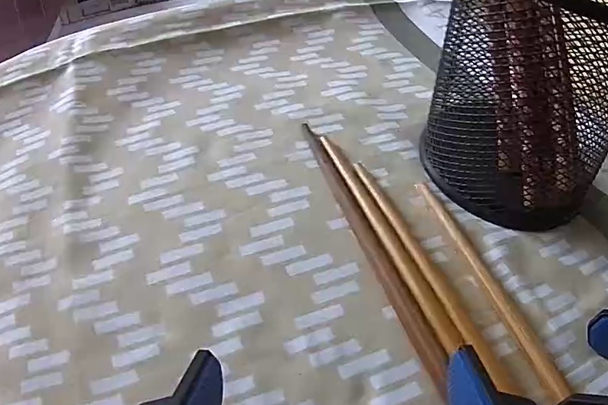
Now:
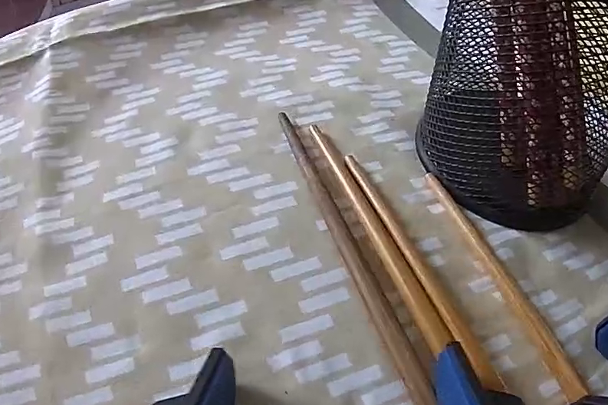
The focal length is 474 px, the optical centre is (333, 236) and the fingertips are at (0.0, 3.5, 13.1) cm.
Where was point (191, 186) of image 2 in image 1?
[211, 190]
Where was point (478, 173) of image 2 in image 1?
[477, 177]
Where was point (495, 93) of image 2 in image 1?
[492, 103]
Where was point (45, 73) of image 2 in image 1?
[69, 85]
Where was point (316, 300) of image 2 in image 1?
[328, 292]
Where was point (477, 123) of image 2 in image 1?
[474, 130]
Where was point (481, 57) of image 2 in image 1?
[478, 70]
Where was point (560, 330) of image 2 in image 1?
[554, 321]
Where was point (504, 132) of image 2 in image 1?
[500, 138]
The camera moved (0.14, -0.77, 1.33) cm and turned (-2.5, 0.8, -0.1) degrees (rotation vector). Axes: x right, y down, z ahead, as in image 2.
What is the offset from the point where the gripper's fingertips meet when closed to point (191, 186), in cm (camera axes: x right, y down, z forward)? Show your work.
In image 1: (211, 190)
Lens distortion: small
With the camera's turn undone = (211, 190) rotated by (2.5, -0.8, 0.1) degrees = (203, 169)
Disparity in y = 169 - 186 = -17 px
Pixels from centre = 169 - 236 = -67 px
Depth = (focal length * move down - pixels from centre * move ahead) / disparity = (474 * (-0.77) - (-67) * 1.33) / (-17) = (-364.98 - (-89.11)) / (-17) = -275.87 / (-17) = 16.2 cm
Right of the camera ~ -5.1 cm
Down from the camera ~ -1.8 cm
Offset = (right, down, depth) - fingertips = (-5.1, -1.8, 16.2) - (0.0, 3.5, 13.1) = (-5.1, -5.3, 3.1) cm
Is that point where the fingertips would close? no
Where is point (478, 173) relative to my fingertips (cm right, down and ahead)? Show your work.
In image 1: (477, 177)
Lens distortion: small
With the camera's turn undone = (477, 177) rotated by (2.5, -0.8, 0.1) degrees = (471, 156)
Disparity in y = 156 - 173 = -17 px
Pixels from centre = 156 - 236 = -80 px
Depth = (focal length * move down - pixels from centre * move ahead) / disparity = (474 * (-0.77) - (-80) * 1.33) / (-17) = (-364.98 - (-106.4)) / (-17) = -258.58 / (-17) = 15.2 cm
Right of the camera ~ 4.8 cm
Down from the camera ~ -2.1 cm
Offset = (right, down, depth) - fingertips = (4.8, -2.1, 15.2) - (0.0, 3.5, 13.1) = (4.8, -5.6, 2.1) cm
Is that point where the fingertips would close? no
